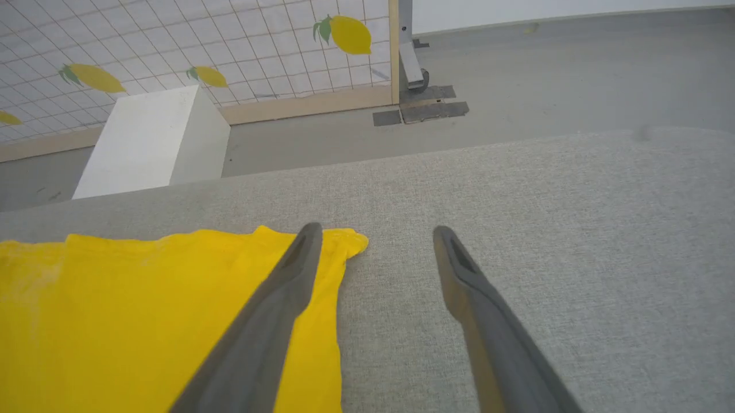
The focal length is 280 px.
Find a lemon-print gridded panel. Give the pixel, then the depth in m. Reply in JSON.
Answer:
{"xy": [229, 45], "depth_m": 0.598}

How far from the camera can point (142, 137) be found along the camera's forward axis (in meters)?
0.612

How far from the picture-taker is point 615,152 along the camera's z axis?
24.9 cm

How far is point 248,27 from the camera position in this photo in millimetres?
570

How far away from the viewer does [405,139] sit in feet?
2.379

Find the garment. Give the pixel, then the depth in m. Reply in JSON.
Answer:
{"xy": [143, 309], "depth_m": 0.197}

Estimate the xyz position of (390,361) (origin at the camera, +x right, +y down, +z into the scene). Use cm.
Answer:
(1.4, 9.4, 17.0)

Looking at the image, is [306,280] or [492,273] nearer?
[306,280]

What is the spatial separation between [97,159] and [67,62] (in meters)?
0.227

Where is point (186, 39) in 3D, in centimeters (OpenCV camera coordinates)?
(-37.9, -34.9, 57.5)

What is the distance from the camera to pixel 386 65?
67.7 cm

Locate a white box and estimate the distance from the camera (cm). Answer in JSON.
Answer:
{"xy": [150, 140], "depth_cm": 60.4}

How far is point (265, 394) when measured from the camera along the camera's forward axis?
0.062 meters

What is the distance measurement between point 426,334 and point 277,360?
129mm

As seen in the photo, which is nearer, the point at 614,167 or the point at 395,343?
the point at 395,343

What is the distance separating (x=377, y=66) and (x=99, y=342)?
0.686 meters

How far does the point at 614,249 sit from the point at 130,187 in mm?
737

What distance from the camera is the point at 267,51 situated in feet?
2.031

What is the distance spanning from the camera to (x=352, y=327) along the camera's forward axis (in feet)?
0.593
